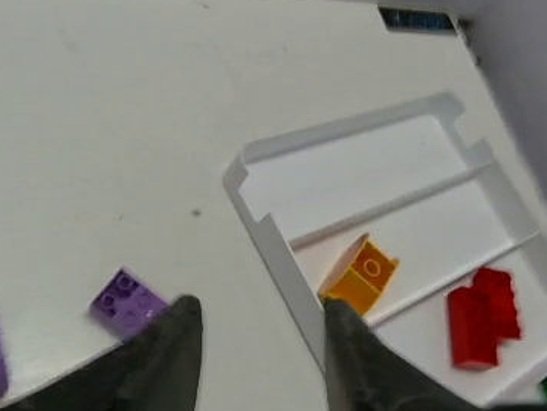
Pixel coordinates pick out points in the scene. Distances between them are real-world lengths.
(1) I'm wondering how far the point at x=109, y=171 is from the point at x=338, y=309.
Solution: 32.0 cm
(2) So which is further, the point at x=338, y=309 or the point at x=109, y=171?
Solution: the point at x=109, y=171
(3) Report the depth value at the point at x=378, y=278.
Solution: 43.5 cm
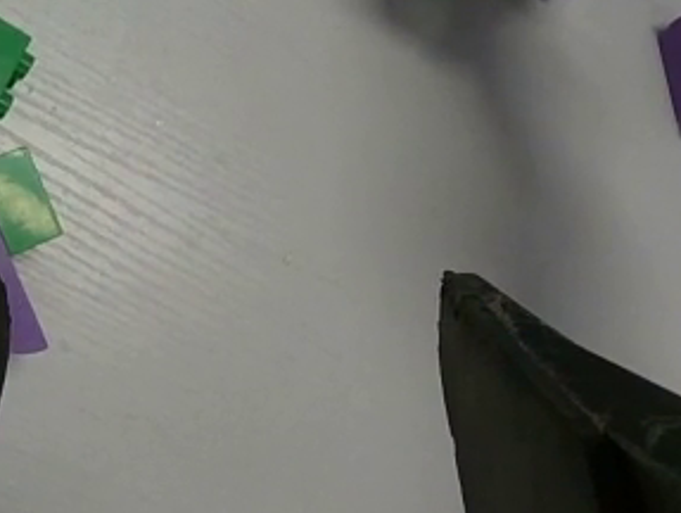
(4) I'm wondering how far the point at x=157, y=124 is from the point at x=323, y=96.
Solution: 7.9 cm
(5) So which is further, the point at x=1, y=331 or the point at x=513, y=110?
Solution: the point at x=513, y=110
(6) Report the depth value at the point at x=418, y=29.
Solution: 43.1 cm
